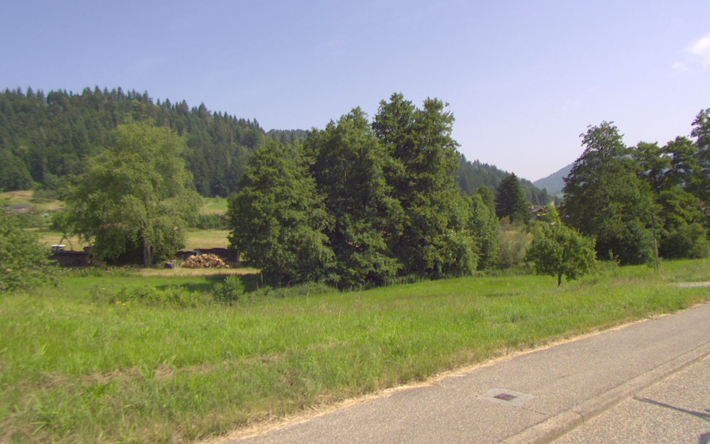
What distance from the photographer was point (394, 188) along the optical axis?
180 ft

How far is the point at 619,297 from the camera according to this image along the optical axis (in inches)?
435

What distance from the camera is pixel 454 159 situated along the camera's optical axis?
5793 cm

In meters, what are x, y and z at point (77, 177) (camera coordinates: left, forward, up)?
(37.57, 68.41, 5.77)

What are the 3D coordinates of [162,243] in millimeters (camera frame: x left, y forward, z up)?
(26447, 69622, -2871)

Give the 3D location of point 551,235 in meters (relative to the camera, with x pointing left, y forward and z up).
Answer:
(-14.27, 37.72, -0.94)

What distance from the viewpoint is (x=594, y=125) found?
66751 mm

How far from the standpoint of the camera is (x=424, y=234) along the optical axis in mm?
56121

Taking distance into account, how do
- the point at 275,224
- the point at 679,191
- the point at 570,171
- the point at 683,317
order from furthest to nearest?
the point at 679,191 > the point at 570,171 > the point at 275,224 > the point at 683,317

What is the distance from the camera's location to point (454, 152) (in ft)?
186

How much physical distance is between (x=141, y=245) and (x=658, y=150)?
74243 mm

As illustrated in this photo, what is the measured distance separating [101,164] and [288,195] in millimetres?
30177

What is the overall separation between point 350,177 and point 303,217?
25.6 feet

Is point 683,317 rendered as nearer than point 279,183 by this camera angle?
Yes

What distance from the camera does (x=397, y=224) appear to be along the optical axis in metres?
52.2

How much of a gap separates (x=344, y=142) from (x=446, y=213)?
14084 millimetres

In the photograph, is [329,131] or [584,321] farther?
[329,131]

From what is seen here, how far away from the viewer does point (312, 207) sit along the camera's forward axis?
2078 inches

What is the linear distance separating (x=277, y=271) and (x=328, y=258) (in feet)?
18.3

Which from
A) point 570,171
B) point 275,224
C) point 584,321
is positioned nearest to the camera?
point 584,321

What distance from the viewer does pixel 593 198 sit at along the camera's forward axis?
211 feet

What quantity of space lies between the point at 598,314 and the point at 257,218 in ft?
131

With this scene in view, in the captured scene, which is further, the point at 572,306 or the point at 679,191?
the point at 679,191
